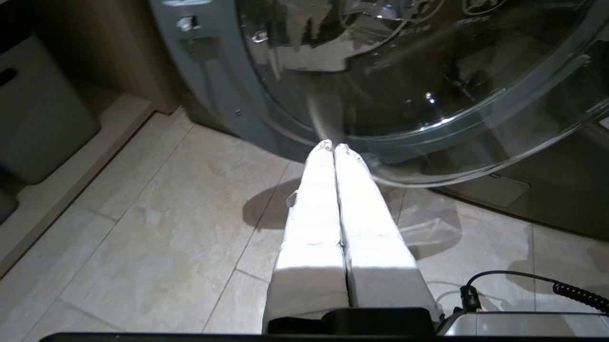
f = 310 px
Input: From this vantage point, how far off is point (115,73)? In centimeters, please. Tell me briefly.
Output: Roughly 92.5 cm from the viewpoint.
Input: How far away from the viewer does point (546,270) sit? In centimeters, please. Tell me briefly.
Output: I'd say 73.8 cm.
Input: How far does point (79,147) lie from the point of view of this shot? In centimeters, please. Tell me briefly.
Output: I'd say 86.5 cm.
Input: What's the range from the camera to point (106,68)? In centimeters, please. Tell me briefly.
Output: Close to 92.0 cm.
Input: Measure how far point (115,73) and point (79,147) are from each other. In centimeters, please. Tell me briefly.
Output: My estimate is 24.2 cm.
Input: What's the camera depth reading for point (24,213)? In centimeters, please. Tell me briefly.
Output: It's roughly 76.4 cm from the lens.
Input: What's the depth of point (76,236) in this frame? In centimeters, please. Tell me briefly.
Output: About 77.5 cm.
